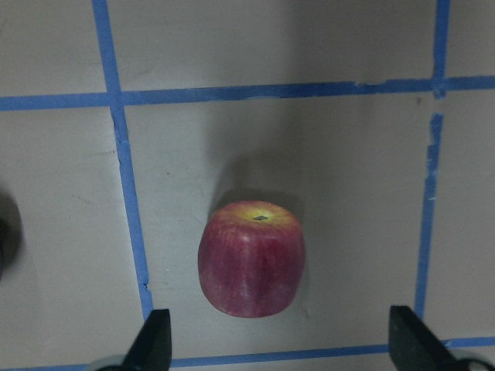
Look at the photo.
### Need depth of the red apple from the camera. Report lengths in m. Number only.
0.227

### Let's figure out how wide the red apple is. Report lengths in m. Number only.
0.073

